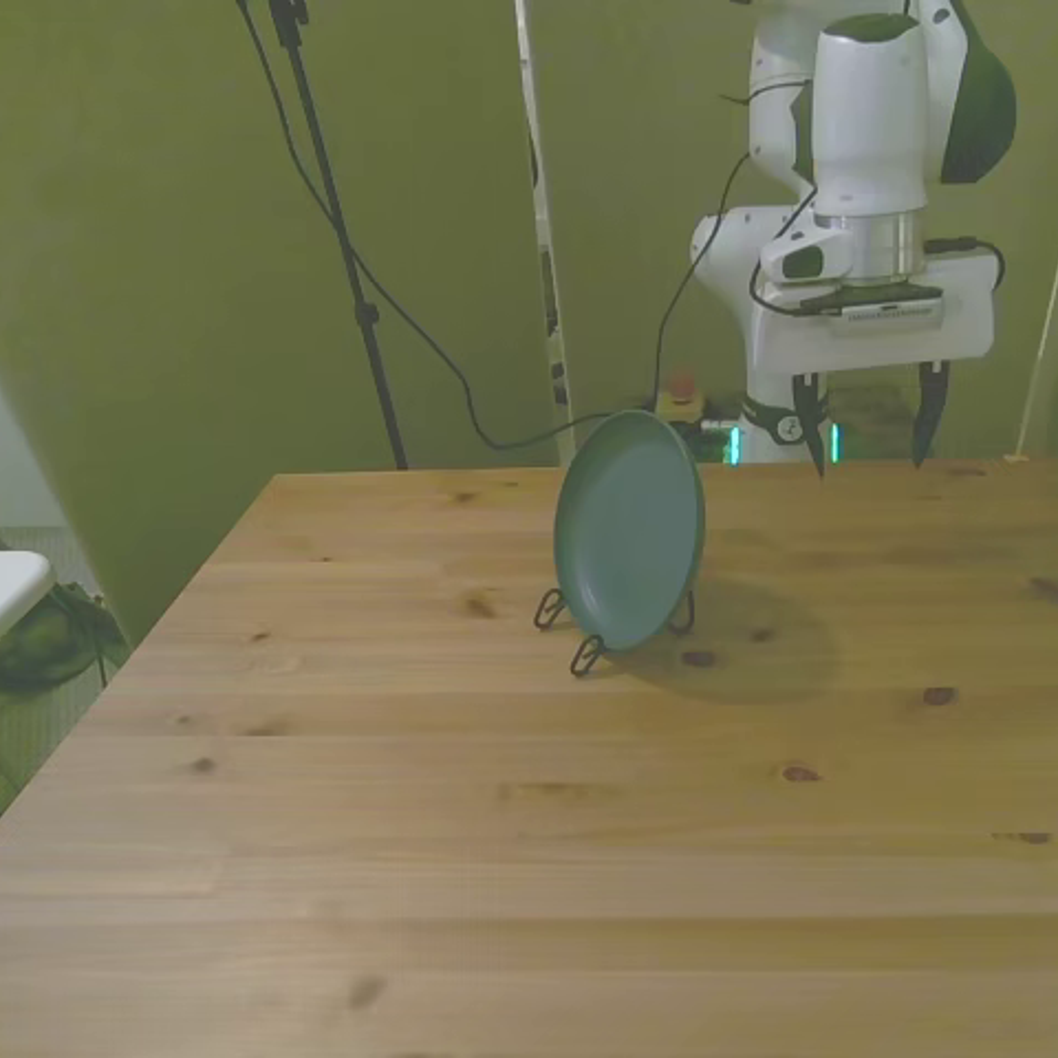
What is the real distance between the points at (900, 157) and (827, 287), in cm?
10.4
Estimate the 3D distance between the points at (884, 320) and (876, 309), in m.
0.011
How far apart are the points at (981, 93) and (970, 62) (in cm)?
3.0
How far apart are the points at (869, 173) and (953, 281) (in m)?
0.115
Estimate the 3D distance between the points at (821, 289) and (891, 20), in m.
0.185
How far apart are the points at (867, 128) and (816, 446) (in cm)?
25.5
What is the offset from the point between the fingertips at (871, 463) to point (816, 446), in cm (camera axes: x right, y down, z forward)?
-5.3, -1.4, -1.9
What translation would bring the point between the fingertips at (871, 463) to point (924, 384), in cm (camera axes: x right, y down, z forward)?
3.3, -6.3, -4.7
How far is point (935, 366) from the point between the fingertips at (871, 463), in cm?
10.2
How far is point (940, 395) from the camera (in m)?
0.725
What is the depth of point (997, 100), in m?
0.664
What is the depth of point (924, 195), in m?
0.639
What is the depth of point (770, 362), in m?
0.706
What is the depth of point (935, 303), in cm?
68.5
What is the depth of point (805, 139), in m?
0.670
